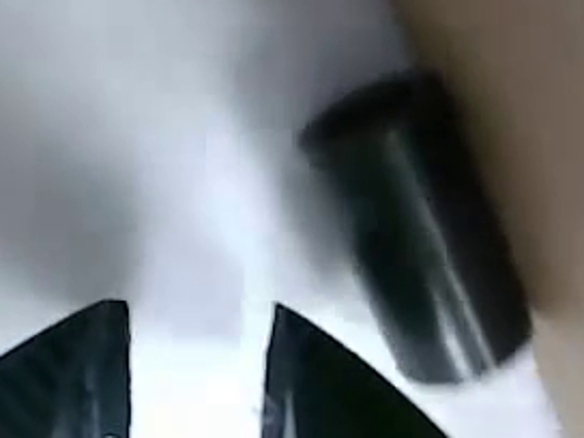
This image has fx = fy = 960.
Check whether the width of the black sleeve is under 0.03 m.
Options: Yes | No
Yes
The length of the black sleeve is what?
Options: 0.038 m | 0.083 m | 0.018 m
0.038 m
